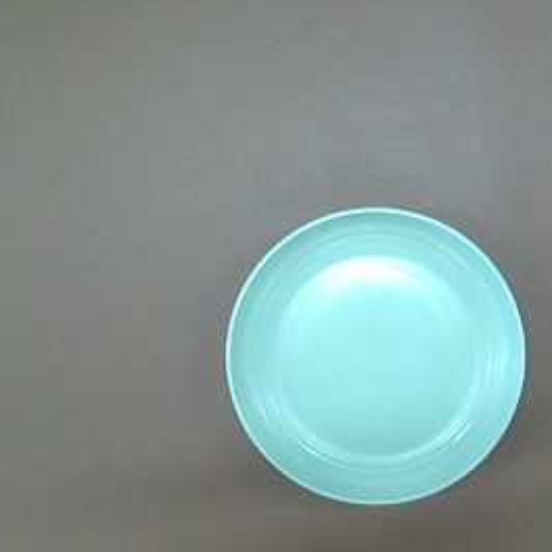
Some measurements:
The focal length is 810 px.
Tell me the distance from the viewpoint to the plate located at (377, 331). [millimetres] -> 550 mm
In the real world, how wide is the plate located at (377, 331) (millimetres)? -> 196 mm
